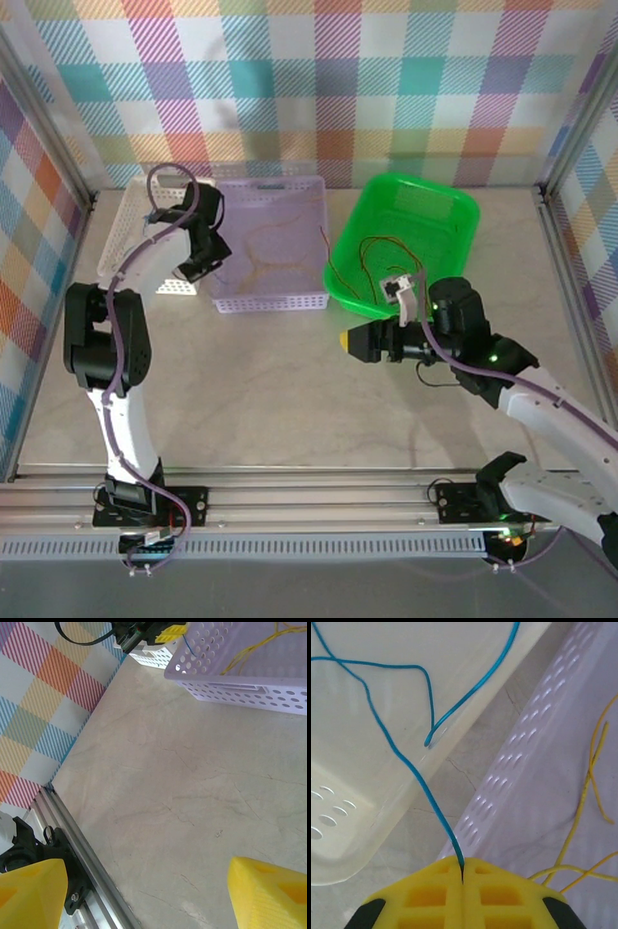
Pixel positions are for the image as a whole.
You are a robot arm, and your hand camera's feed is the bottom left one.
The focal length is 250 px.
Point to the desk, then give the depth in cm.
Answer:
(196, 781), 37.0 cm

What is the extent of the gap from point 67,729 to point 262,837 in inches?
23.95

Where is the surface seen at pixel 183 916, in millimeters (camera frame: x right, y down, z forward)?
(36, 171, 304)

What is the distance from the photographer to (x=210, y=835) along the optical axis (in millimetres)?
322

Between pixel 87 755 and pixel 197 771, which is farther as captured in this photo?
pixel 87 755

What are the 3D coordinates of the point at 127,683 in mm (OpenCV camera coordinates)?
(-65, -229, 624)

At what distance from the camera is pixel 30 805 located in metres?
0.733

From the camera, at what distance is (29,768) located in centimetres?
69.8

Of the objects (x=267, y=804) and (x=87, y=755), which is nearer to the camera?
(x=267, y=804)

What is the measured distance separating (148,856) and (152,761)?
164mm

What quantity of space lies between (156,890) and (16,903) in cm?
31.0

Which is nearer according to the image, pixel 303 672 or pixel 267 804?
pixel 267 804

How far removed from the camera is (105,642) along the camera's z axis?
0.695m

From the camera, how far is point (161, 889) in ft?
1.108

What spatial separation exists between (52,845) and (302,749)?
0.496 m

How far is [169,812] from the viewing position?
14.99 inches

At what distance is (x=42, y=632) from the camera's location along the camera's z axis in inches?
23.61

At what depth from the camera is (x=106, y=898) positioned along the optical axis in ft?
1.289
